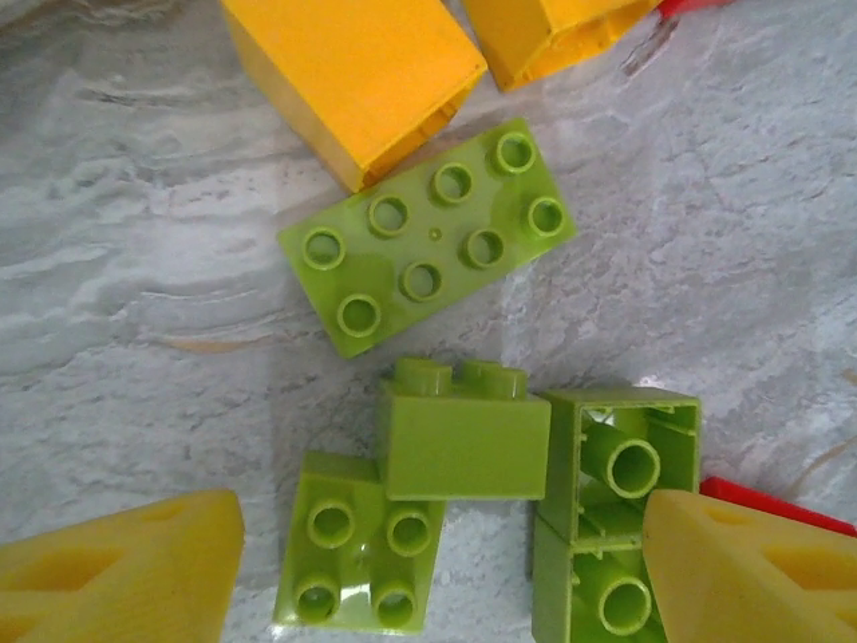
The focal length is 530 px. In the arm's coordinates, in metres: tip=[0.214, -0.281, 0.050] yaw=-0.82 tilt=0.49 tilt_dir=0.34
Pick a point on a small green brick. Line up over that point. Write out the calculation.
Small green brick: pixel (462, 436)
Where the gripper would land: (435, 507)
Gap right in the image ≈ 0.005 m
Gap up in the image ≈ 0.013 m
Image right, in the arm's axes = (cos(yaw), sin(yaw)) = (cos(-0.82), sin(-0.82)) = (0.682, -0.731)
Image up, in the arm's axes = (-sin(yaw), cos(yaw)) = (0.731, 0.682)
Move = gap right · image right + gap up · image up = 0.005 · (0.682, -0.731) + 0.013 · (0.731, 0.682) = (0.013, 0.005) m
New position = tip + move = (0.214, -0.281) + (0.013, 0.005) = (0.227, -0.276) m
Length of the move = √(0.013² + 0.005²) = 0.014 m
Lined up before the move (within 0.02 m)? 0.014 < 0.02, so yes
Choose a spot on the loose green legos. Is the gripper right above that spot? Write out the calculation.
Loose green legos: pixel (429, 235)
Where the gripper would land: (435, 507)
Gap right in the image ≈ 0.002 m
Gap up in the image ≈ 0.054 m
Image right, in the arm's axes = (cos(yaw), sin(yaw)) = (cos(-0.82), sin(-0.82)) = (0.682, -0.731)
Image up, in the arm's axes = (-sin(yaw), cos(yaw)) = (0.731, 0.682)
Move = gap right · image right + gap up · image up = 0.002 · (0.682, -0.731) + 0.054 · (0.731, 0.682) = (0.041, 0.035) m
New position = tip + move = (0.214, -0.281) + (0.041, 0.035) = (0.255, -0.246) m
Length of the move = √(0.041² + 0.035²) = 0.054 m
Lined up (within 0.02 m)? 0.054 ≥ 0.02, so no
